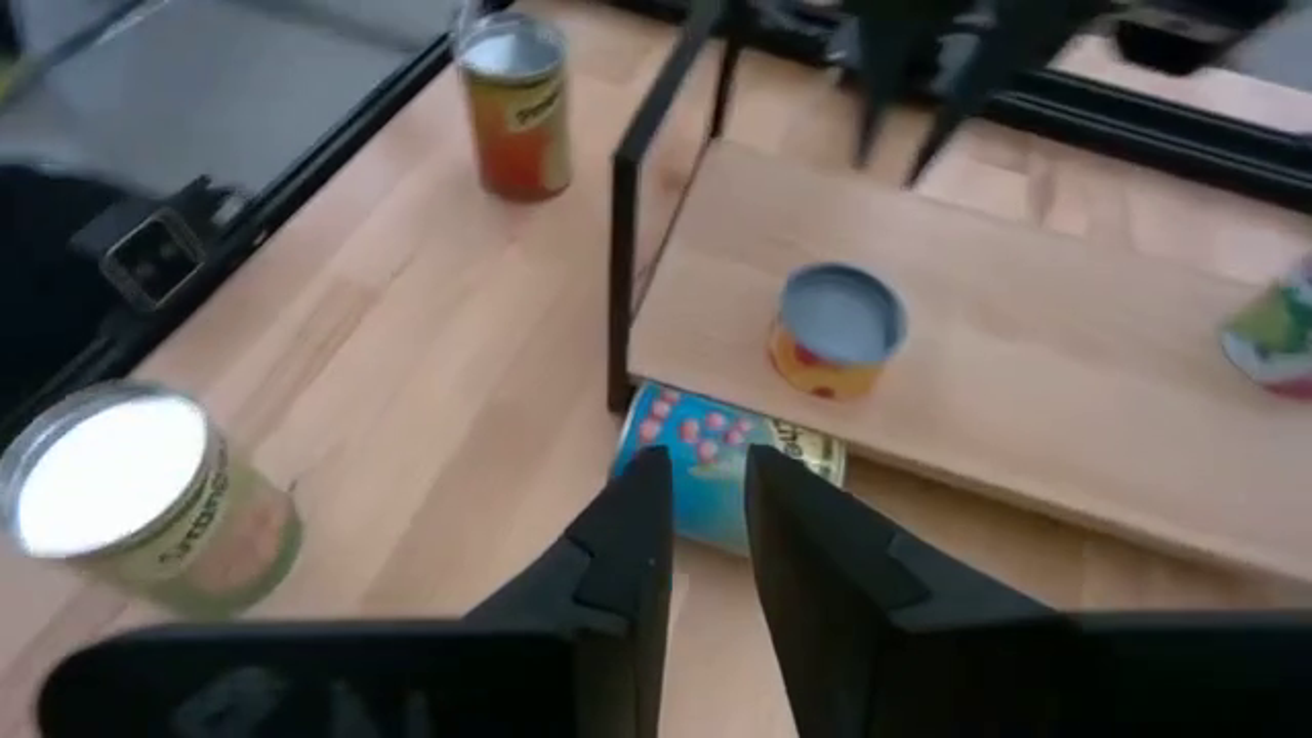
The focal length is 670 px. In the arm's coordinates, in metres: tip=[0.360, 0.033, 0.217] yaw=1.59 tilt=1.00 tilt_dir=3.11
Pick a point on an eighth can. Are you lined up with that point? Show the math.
Eighth can: at (513, 48)
Spot straight below the gripper: (641, 727)
Gap right in the image ≈ -0.089 m
Gap up in the image ≈ 0.340 m
Image right, in the arm's axes = (cos(yaw), sin(yaw)) = (cos(1.59), sin(1.59)) = (-0.019, 1.000)
Image up, in the arm's axes = (-sin(yaw), cos(yaw)) = (-1.000, -0.019)
Move = gap right * image right + gap up * image up = -0.089 * (-0.019, 1.000) + 0.340 * (-1.000, -0.019) = (-0.338, -0.095) m
Target = tip + move = (0.360, 0.033) + (-0.338, -0.095) = (0.022, -0.062) m
Length of the move = sqrt((-0.338)^2 + (-0.095)^2) = 0.351 m
Lined up (within 0.02 m)? 0.351 >= 0.02, so no
